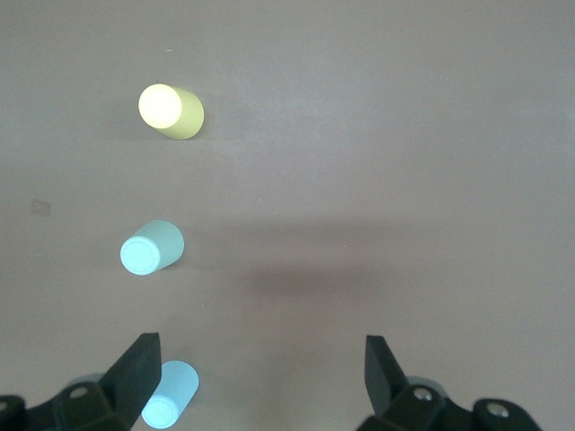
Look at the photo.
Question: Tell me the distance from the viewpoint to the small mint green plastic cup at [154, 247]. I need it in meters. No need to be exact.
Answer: 0.48

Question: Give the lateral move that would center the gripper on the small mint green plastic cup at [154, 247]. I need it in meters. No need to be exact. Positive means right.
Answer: -0.17

